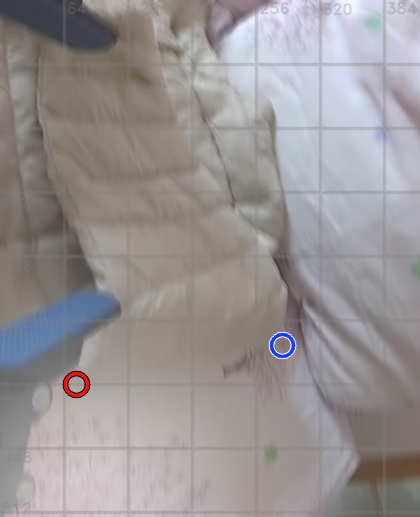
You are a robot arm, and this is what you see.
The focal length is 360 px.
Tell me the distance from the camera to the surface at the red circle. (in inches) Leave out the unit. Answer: 8.4
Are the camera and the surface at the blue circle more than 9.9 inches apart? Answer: Yes.
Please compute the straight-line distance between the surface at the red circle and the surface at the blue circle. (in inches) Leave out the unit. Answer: 9.0
